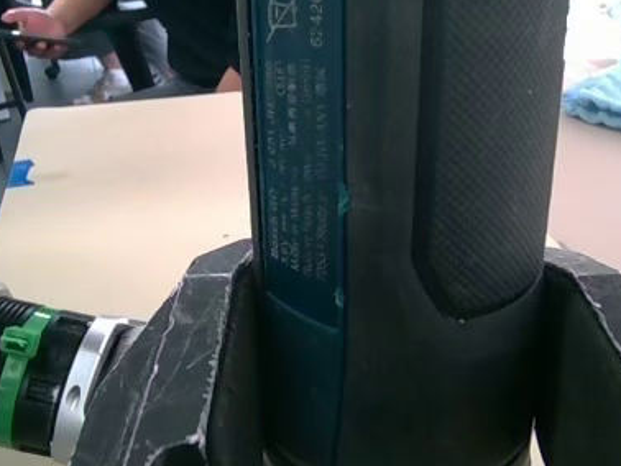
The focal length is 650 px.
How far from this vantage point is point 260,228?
75 millimetres

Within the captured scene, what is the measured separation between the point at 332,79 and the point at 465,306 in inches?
1.11

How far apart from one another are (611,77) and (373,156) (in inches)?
26.63

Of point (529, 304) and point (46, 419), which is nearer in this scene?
point (529, 304)

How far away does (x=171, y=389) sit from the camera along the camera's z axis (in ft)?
0.207

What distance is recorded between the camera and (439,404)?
0.074 metres

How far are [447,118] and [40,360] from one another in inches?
8.78

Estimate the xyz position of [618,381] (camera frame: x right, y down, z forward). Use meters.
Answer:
(0.030, 0.014, 0.063)

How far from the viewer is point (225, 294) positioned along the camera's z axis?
0.242 ft

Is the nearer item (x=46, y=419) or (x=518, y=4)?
(x=518, y=4)

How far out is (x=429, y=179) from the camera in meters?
0.063

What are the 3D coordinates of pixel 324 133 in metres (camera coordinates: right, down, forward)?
(0.002, -0.010, 0.064)

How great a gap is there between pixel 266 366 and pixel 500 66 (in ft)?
0.147

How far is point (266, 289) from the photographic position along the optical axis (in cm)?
7.7

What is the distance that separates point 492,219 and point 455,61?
1.7 centimetres

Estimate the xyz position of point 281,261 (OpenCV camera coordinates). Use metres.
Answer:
(-0.003, 0.003, 0.074)

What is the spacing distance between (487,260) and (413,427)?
0.070 feet

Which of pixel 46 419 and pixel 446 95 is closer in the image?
pixel 446 95

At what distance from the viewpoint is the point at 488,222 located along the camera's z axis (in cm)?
6.7

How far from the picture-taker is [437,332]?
7.0 cm

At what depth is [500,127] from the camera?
2.49 inches
